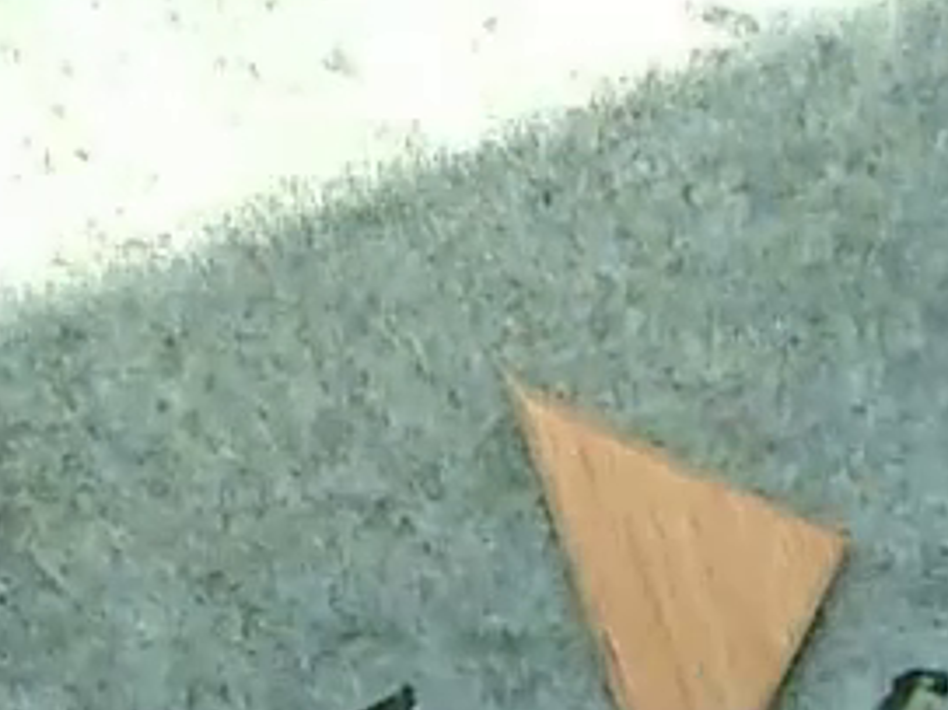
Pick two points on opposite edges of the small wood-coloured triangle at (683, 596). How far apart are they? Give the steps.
Actual size: about 2.6 cm
Endpoints: (591, 628), (846, 541)
Size in the image = sqrt((846 - 591)^2 + (628 - 541)^2) = 269 px
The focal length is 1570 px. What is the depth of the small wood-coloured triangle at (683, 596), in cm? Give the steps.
Distance from the camera = focal length * actual size / size in the image = 1570 * 2.6 / 269 = 15.2 cm
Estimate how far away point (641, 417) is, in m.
0.16
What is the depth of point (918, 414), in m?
0.15
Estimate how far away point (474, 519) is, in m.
0.16
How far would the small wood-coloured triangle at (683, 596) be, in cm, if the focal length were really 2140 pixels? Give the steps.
Distance from the camera = focal length * actual size / size in the image = 2140 * 2.6 / 269 = 20.7 cm
